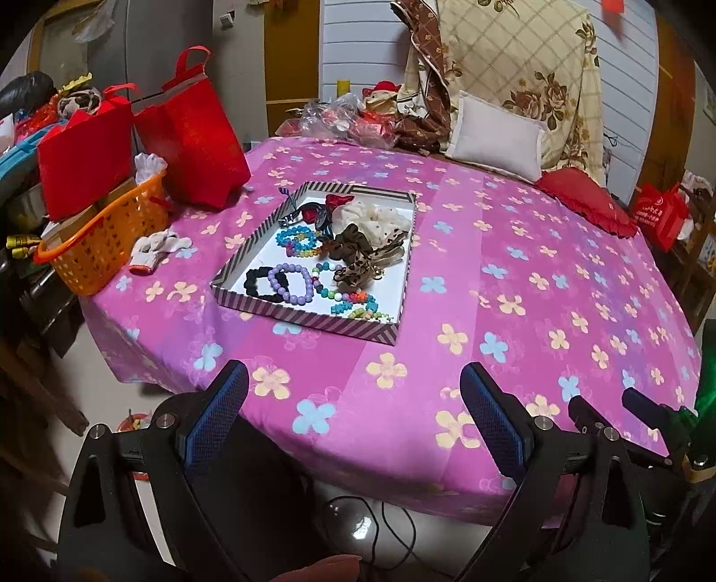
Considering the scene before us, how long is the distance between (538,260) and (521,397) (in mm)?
296

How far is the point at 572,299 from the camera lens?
352 millimetres

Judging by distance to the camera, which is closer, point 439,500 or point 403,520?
point 439,500

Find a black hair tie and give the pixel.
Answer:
[260,282]

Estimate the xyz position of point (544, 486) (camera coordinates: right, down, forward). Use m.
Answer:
(0.047, 0.048, 0.043)

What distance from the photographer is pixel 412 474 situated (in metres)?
0.195

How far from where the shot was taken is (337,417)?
0.233 m

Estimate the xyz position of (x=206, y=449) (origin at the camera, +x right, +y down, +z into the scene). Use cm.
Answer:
(-4.9, 5.2, 7.0)

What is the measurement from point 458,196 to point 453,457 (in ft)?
1.850

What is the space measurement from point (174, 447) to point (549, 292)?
0.480m

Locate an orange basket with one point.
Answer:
(103, 242)

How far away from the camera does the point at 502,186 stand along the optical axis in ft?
2.265

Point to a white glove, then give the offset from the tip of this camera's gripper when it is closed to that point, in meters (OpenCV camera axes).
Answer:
(157,249), offset (-0.328, -0.108, 0.240)

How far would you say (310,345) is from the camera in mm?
289

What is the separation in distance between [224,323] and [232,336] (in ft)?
0.080

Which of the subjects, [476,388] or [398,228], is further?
[398,228]

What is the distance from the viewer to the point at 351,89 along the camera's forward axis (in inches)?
43.39

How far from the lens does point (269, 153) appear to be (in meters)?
0.733

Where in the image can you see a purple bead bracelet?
(291, 282)

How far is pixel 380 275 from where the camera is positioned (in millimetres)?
365

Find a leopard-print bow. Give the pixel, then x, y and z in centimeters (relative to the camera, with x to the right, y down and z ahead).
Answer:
[358,271], at (0.5, -2.5, 32.0)

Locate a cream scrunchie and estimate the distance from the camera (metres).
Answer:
[372, 217], 0.437 metres

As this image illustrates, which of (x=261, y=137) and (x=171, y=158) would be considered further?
(x=261, y=137)
